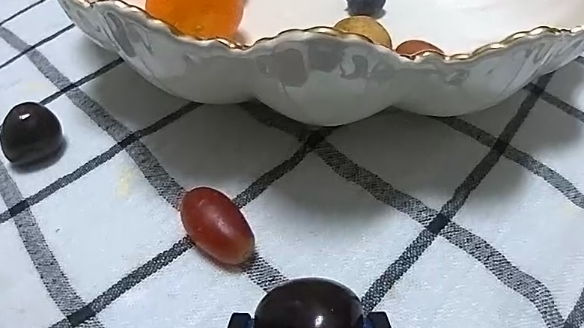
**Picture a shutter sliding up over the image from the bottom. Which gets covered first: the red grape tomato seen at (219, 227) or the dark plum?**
the dark plum

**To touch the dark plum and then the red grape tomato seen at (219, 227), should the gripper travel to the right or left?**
left

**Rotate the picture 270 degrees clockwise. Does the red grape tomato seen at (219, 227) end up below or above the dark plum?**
below

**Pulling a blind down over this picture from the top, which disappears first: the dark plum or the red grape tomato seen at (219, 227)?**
the red grape tomato

